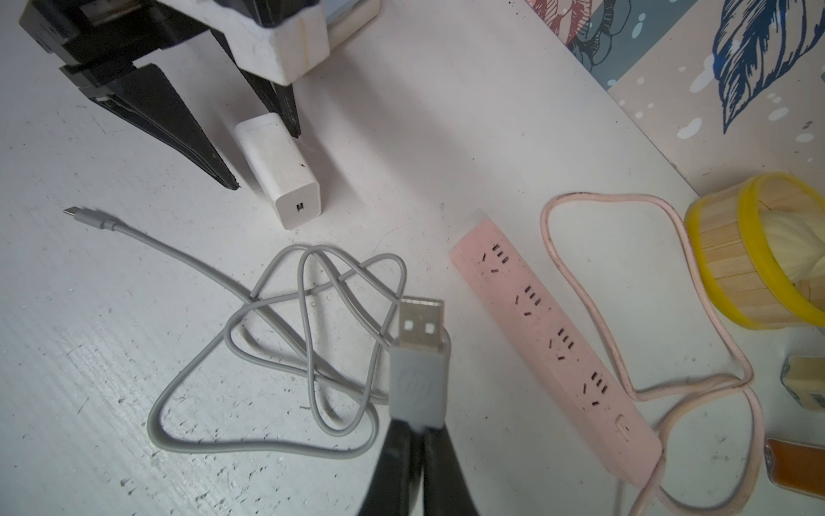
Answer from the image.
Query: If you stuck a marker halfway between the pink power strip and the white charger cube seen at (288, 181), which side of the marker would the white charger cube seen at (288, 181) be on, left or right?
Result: left
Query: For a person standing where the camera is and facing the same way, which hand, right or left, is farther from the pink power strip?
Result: left
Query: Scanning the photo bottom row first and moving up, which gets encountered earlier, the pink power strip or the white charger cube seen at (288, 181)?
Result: the pink power strip
